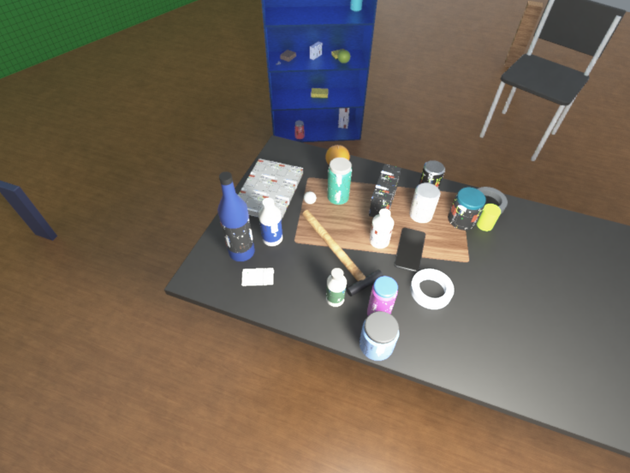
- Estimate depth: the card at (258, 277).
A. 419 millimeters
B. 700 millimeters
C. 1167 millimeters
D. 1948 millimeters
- C.
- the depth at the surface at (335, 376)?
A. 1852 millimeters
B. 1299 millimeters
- A.
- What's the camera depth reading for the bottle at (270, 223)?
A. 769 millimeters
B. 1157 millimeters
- B.
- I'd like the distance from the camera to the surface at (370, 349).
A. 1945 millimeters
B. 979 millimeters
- B.
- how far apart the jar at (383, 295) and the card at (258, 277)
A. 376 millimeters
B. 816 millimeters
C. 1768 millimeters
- A.
